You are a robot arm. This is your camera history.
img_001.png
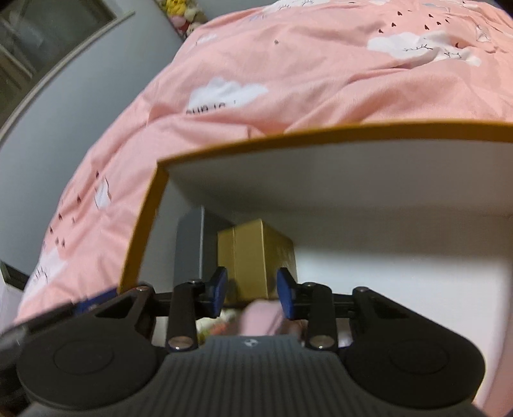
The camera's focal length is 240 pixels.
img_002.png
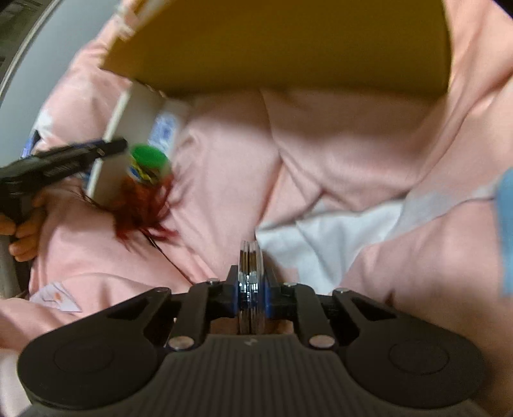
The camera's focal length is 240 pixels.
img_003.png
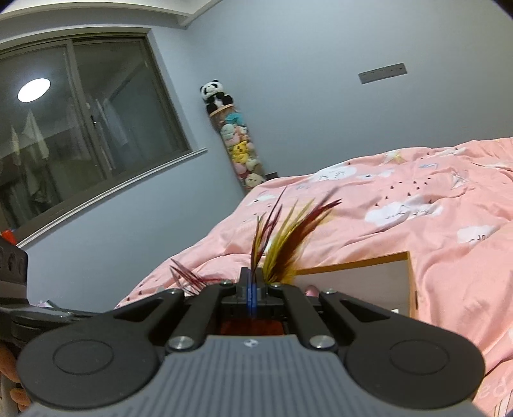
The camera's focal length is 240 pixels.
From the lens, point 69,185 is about 1224 millimeters away.
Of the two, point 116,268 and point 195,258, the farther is point 116,268.
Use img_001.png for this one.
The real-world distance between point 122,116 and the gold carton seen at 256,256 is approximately 449 millimeters.
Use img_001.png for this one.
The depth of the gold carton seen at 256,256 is 171 millimeters.
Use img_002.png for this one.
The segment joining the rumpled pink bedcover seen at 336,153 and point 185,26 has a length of 126 millimeters.
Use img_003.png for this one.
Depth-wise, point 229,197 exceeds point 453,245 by 1965 millimeters.
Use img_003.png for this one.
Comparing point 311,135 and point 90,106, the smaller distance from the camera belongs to point 90,106.
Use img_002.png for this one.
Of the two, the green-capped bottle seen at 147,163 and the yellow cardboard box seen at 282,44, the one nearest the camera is the yellow cardboard box.
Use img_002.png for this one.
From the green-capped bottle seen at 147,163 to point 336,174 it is 177 millimeters.
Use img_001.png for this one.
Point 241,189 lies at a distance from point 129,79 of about 1626 millimeters.
